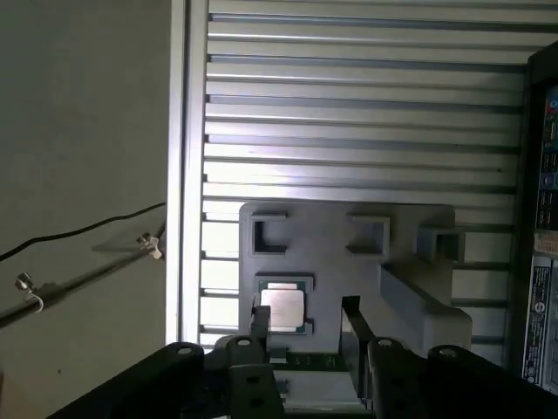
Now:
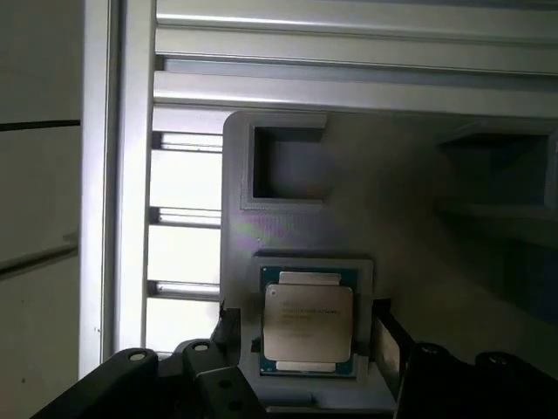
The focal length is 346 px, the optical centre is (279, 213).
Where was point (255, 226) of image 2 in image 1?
[255, 260]
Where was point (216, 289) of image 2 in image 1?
[236, 292]
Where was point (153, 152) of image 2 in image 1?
[202, 223]
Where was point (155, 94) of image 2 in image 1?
[203, 194]
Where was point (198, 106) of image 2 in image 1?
[225, 200]
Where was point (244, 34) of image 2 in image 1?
[248, 163]
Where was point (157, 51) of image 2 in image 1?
[204, 172]
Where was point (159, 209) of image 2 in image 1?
[205, 251]
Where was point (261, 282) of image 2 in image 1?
[259, 288]
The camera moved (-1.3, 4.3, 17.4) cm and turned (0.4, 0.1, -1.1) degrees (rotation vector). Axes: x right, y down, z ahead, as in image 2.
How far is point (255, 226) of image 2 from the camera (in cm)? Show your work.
Same point in image 1: (255, 260)
Lens distortion: small
Corrected for the turn = (255, 260) rotated by (-0.4, -0.1, 1.1) degrees = (253, 262)
Shift in y = 262 - 226 = 36 px
Pixels from centre = 262 - 213 = 49 px
Depth = (focal length · move down - pixels from centre · move ahead) / shift = (346 · 4.3 - 49 · 17.4) / 36 = (1487.8 - 852.6) / 36 = 635.2 / 36 = 17.6 cm
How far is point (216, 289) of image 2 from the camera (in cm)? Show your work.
Same point in image 1: (236, 292)
Lens distortion: small
Corrected for the turn = (236, 292) rotated by (-0.4, -0.1, 1.1) degrees = (234, 294)
Shift in x = 234 - 216 = 18 px
Pixels from centre = 234 - 279 = -45 px
Depth = (focal length · move right - pixels from centre · move ahead) / shift = (346 · (-1.3) - (-45) · 17.4) / 18 = (-449.8 - (-783)) / 18 = 333.2 / 18 = 18.5 cm
